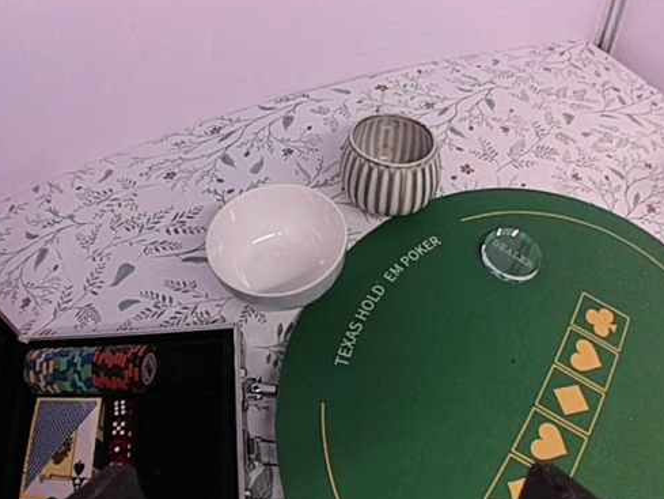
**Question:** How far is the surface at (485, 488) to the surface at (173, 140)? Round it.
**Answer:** 52 cm

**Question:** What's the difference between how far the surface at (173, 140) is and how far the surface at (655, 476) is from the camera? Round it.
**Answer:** 28 cm

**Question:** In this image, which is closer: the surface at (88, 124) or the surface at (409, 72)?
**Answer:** The surface at (88, 124)

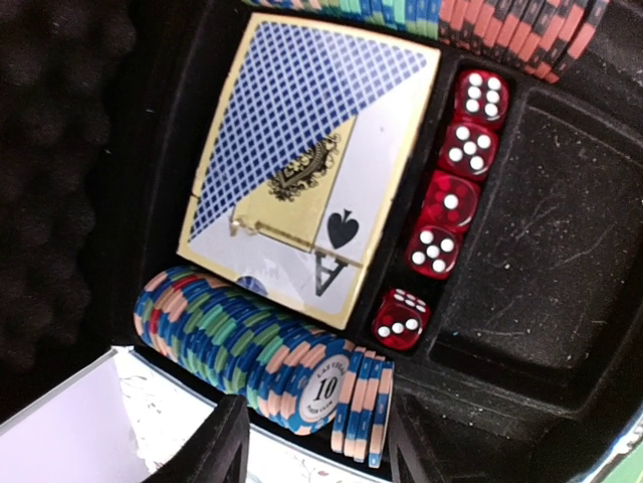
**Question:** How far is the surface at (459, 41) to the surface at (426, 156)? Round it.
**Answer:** 4 cm

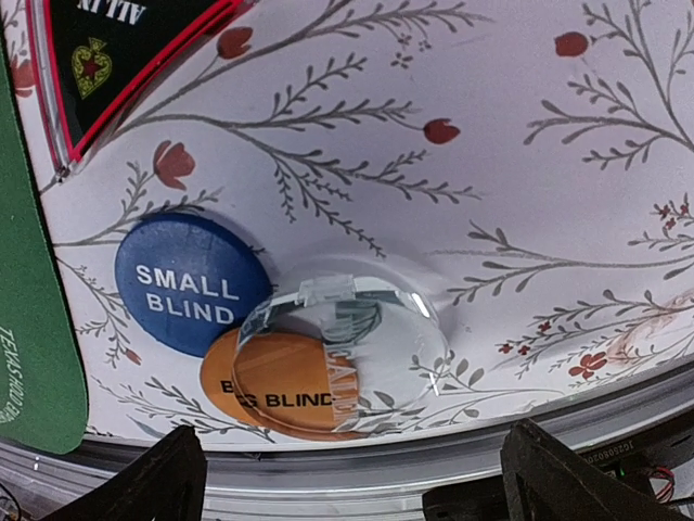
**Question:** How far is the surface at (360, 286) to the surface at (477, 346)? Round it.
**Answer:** 4 cm

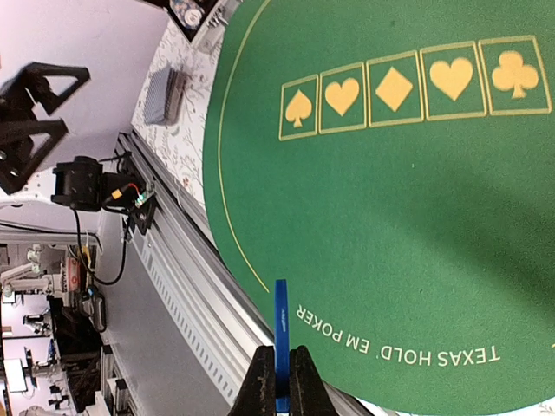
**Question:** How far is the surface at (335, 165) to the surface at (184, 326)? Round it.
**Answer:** 30 cm

